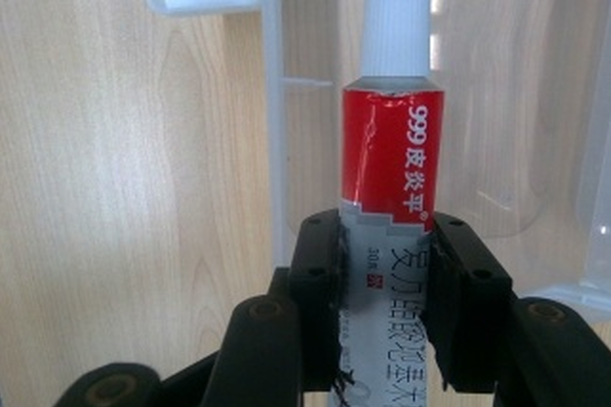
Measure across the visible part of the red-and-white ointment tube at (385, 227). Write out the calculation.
Actual size ≈ 1.9 cm
Opposite edges: (344, 226), (429, 230)
Size in the image = √((429 - 344)² + (230 - 226)²) = 85 px
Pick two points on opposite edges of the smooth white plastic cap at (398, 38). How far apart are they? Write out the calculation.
Actual size ≈ 1.4 cm
Opposite edges: (364, 38), (429, 38)
Size in the image = 429 - 364 = 65 px
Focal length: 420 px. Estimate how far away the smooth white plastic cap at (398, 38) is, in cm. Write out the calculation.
Depth = focal length × actual size / size in the image = 420 × 1.4 / 65 = 9.0 cm
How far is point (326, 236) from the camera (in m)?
0.092
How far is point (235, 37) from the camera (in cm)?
22.0
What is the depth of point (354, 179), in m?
0.088
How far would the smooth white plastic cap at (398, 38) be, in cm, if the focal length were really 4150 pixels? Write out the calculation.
Depth = focal length × actual size / size in the image = 4150 × 1.4 / 65 = 89.4 cm
